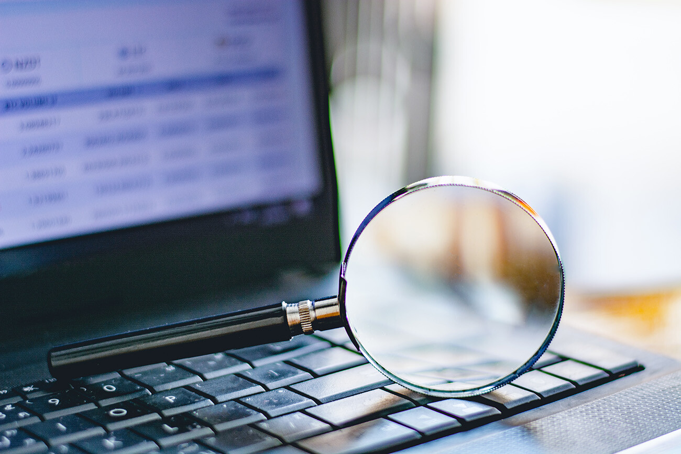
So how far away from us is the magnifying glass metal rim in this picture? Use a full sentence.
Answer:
From the viewpoint of this photo, the magnifying glass metal rim is 12.6 inches away.
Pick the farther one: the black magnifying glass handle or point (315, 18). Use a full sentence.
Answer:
In terms of distance to the camera, between the black magnifying glass handle and point (315, 18) the larger belongs to point (315, 18).
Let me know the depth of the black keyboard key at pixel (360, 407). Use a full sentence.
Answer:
The camera sees the black keyboard key at pixel (360, 407) at a depth of 11.5 inches.
